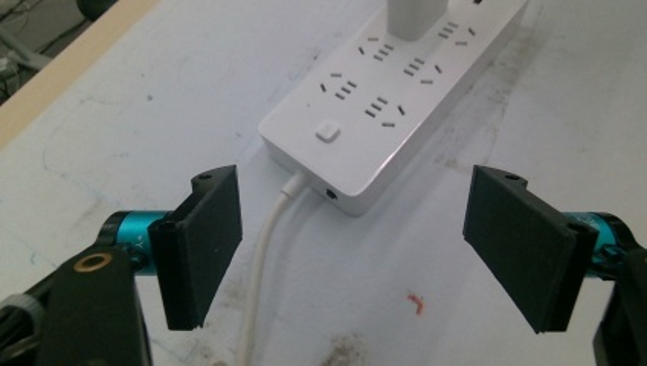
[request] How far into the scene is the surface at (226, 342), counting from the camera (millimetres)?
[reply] 177 millimetres
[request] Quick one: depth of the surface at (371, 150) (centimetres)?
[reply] 19.4 centimetres
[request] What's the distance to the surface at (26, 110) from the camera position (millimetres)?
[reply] 313 millimetres
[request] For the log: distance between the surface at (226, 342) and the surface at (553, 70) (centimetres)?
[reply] 28.5 centimetres
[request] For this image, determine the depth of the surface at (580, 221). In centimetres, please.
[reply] 7.4 centimetres
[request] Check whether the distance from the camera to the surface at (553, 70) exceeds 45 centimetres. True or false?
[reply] false
